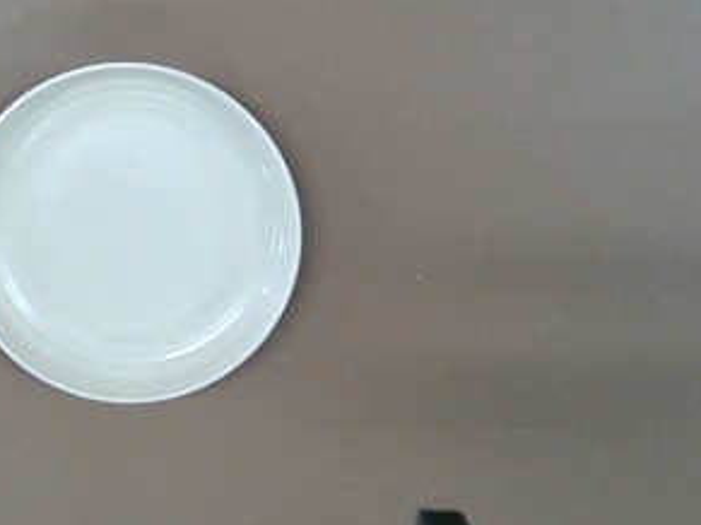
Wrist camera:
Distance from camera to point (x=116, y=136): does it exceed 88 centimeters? no
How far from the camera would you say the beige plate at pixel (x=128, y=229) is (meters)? 0.537 meters
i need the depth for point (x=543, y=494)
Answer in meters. 0.613 meters
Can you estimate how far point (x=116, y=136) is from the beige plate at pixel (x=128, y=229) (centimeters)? 5.6 centimeters
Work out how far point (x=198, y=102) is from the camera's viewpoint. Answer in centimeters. 51.7 centimeters
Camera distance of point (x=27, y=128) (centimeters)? 50.8 centimeters
